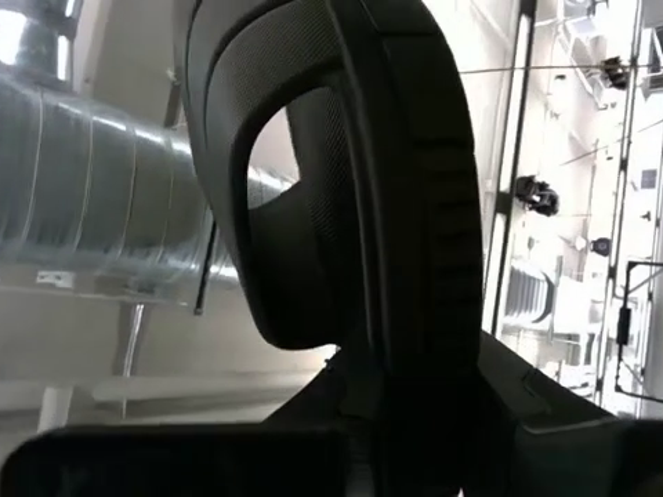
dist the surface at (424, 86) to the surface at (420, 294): 3 centimeters
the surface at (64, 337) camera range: 166 centimeters
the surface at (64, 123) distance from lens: 121 centimeters
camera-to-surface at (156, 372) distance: 190 centimeters
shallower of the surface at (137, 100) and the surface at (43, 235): the surface at (43, 235)
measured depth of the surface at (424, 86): 7 centimeters
